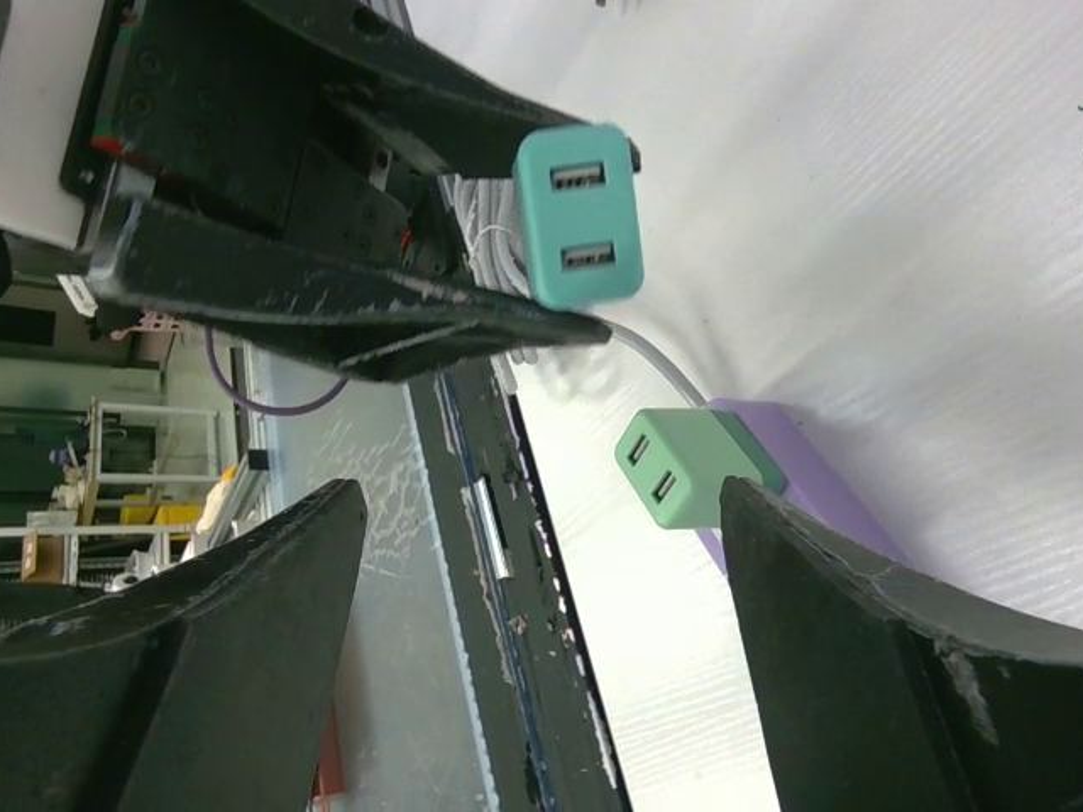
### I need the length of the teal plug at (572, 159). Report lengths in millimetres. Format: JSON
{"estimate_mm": 39}

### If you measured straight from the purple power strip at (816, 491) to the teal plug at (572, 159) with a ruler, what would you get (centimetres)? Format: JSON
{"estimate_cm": 15.7}

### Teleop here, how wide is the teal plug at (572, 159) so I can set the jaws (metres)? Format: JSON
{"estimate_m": 0.026}

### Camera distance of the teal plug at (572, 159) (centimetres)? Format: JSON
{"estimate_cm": 16.2}

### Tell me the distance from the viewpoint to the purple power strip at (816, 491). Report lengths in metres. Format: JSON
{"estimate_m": 0.259}

